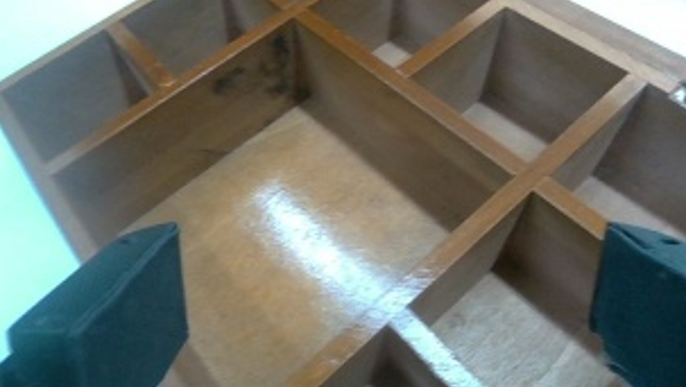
### Looking at this photo, what's the depth of the point at (304, 186)? [centimetres] Roughly is fine. Number only.
23

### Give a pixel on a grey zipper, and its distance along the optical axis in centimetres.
not in frame

### Locate any wooden dividers with one point.
(453, 254)

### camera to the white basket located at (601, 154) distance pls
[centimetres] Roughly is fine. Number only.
not in frame

